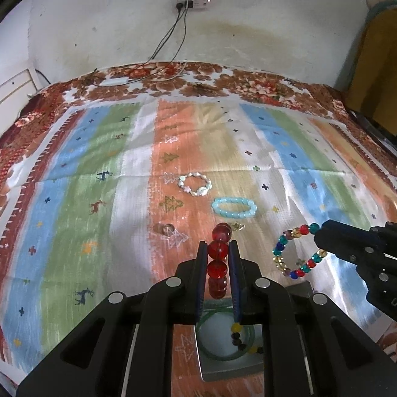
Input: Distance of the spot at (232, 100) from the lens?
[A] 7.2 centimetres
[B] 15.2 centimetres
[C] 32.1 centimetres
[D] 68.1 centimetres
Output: D
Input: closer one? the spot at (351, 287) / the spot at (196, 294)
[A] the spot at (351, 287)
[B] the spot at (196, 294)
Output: B
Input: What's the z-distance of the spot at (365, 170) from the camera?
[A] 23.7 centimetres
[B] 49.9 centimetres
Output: B
